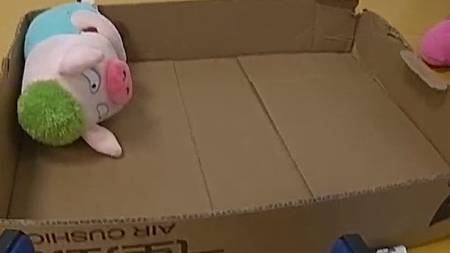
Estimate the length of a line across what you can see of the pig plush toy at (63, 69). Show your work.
Physical size ≈ 9.8 cm
Edge pixels: (24, 65), (130, 77)
Apparent size = √((130 - 24)² + (77 - 65)²) = 107 px
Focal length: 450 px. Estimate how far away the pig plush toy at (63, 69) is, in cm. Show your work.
Depth = focal length · physical size / apparent size = 450 · 9.8 / 107 = 41.2 cm
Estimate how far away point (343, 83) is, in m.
0.535
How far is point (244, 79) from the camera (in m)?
0.535
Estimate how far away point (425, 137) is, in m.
0.443
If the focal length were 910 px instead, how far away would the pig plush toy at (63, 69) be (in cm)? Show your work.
Depth = focal length · physical size / apparent size = 910 · 9.8 / 107 = 83.3 cm
